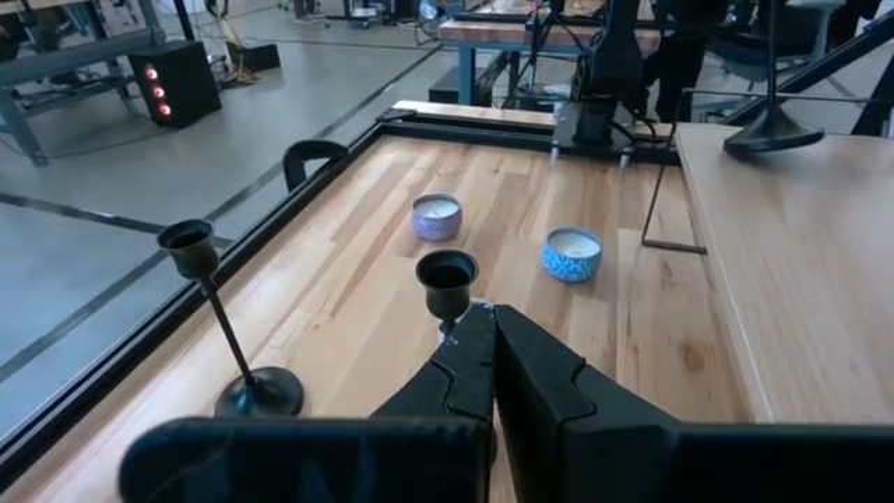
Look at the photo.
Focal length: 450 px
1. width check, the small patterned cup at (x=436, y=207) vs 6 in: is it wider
no
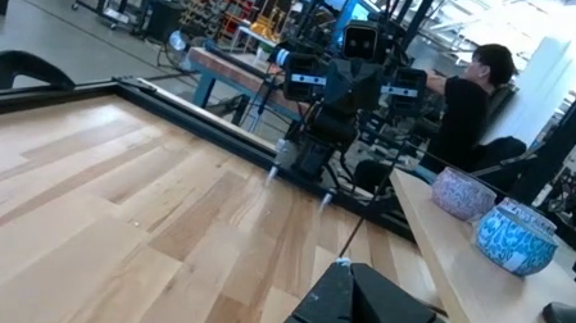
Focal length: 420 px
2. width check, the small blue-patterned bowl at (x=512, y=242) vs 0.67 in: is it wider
yes
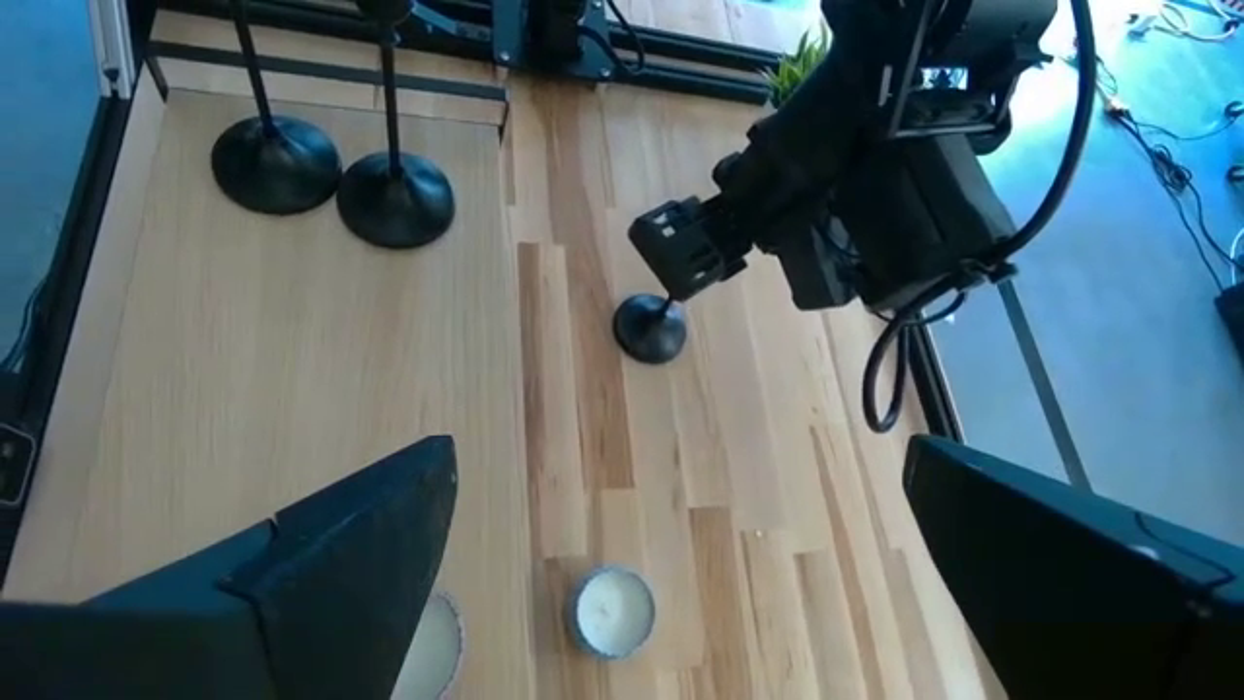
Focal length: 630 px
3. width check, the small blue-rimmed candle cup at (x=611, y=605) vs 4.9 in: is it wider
no
